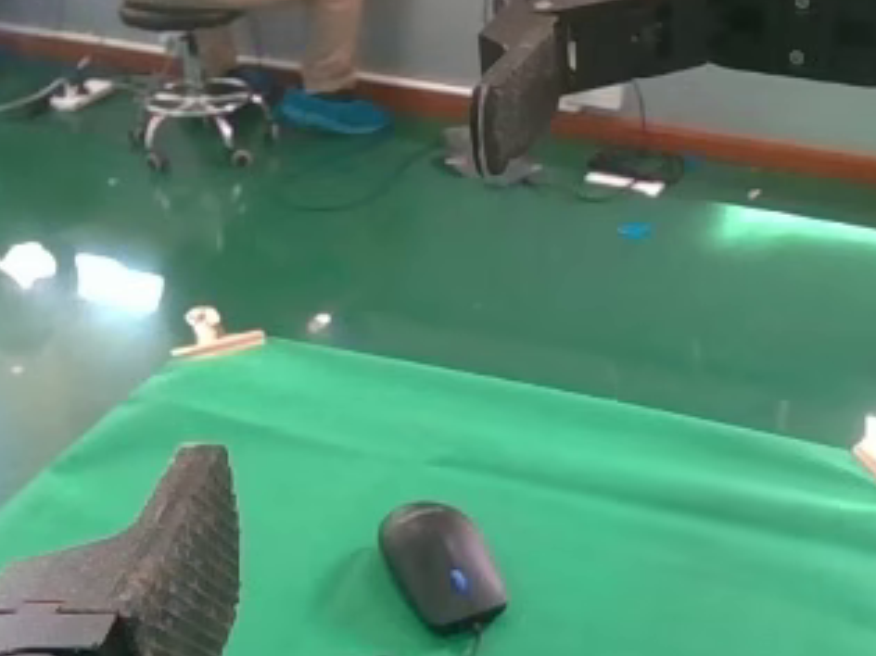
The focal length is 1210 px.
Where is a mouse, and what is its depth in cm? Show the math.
Position in the image: (440, 560)
Endpoints: (398, 589), (485, 545)
Size in pixels = sqrt((485 - 398)**2 + (589 - 545)**2) = 97 px
True size ~ 5.9 cm
Distance = focal length * true size / size in pixels = 1210 * 5.9 / 97 = 73.6 cm
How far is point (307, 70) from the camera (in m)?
3.407
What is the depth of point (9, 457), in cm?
210.4
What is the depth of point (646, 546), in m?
0.789
